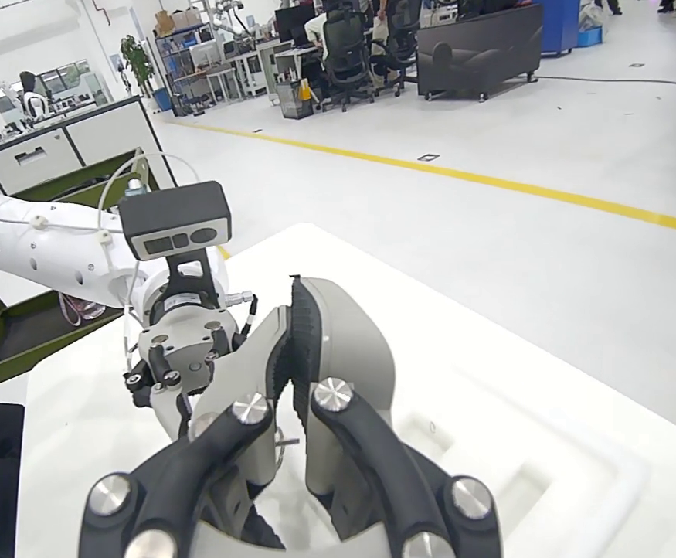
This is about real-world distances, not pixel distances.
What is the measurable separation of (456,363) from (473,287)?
1.142 m

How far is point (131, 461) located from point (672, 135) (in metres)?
3.008

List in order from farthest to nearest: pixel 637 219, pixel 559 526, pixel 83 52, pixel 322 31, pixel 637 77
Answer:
pixel 83 52
pixel 322 31
pixel 637 77
pixel 637 219
pixel 559 526

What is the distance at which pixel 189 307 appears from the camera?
285 millimetres

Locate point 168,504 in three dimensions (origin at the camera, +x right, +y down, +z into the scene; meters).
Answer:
(-0.030, 0.040, 0.059)

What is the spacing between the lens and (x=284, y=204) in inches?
96.86

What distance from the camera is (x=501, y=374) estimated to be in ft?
1.291

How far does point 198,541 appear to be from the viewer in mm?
56

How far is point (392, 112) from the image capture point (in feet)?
12.310

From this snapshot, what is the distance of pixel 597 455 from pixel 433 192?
202.3 centimetres

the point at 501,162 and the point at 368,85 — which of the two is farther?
the point at 368,85

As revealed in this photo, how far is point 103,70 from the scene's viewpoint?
18.338 feet

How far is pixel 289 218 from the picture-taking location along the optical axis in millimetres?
2274

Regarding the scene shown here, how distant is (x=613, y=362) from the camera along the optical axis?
108.0 centimetres

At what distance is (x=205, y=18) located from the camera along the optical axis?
5.495 m

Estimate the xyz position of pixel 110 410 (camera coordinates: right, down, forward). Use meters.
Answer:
(-0.317, 0.182, 0.469)

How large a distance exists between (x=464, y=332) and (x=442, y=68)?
12.090 feet

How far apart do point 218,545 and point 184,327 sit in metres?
0.232

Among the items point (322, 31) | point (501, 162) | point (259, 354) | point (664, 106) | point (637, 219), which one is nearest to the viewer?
point (259, 354)

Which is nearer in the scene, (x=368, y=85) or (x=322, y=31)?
(x=322, y=31)

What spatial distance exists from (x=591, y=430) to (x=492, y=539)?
30.2 centimetres

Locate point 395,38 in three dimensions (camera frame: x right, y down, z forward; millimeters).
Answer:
(589, -2543, 4046)

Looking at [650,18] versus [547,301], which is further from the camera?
[650,18]
